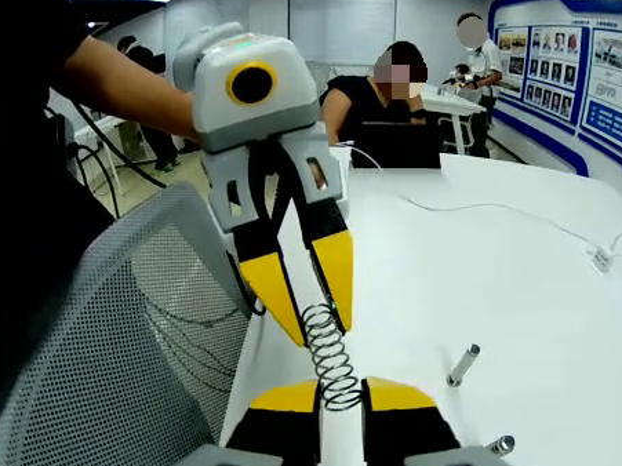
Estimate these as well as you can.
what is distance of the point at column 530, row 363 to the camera I'd estimate 0.228m.
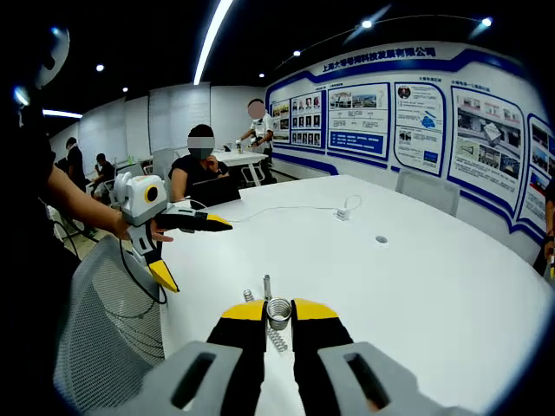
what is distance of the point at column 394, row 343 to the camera I'd estimate 0.202m.
